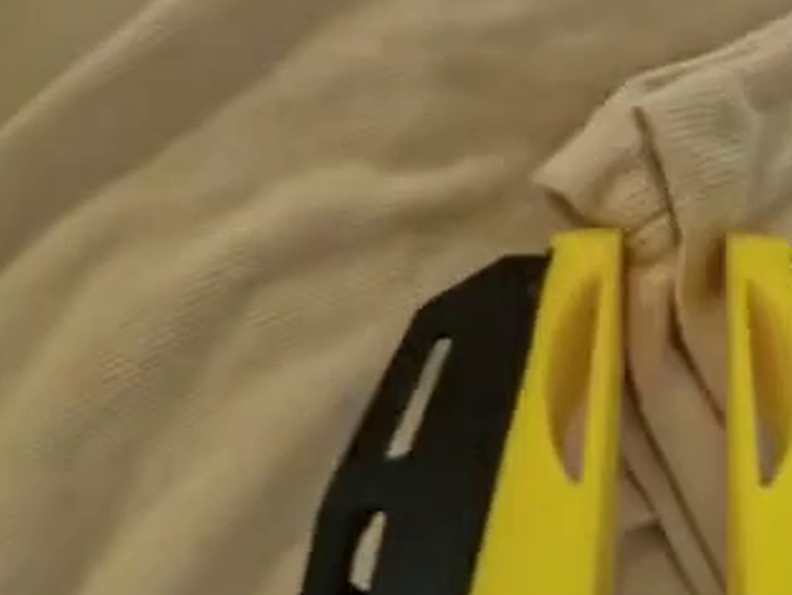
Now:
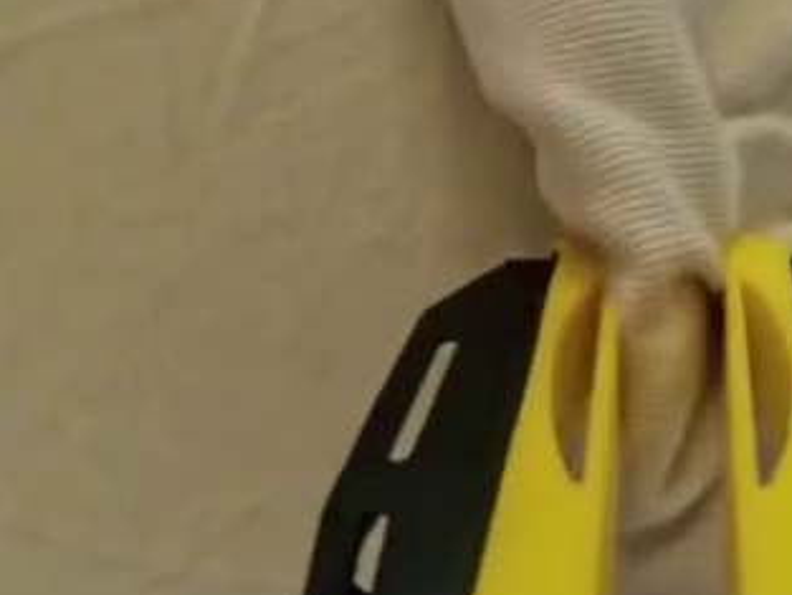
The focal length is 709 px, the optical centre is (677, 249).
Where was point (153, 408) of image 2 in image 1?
out of view
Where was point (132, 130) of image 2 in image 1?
[190, 539]
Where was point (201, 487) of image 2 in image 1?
out of view
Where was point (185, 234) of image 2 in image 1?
out of view
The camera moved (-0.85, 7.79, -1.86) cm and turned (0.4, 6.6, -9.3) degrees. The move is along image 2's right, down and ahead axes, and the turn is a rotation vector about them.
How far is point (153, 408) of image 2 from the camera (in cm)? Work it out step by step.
In image 1: out of view, so can't triangulate
Estimated depth ~ 14.2 cm
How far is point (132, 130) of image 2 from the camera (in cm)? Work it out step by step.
In image 1: (190, 539)
Lens distortion: too large to triangulate
Estimated depth ~ 14.1 cm
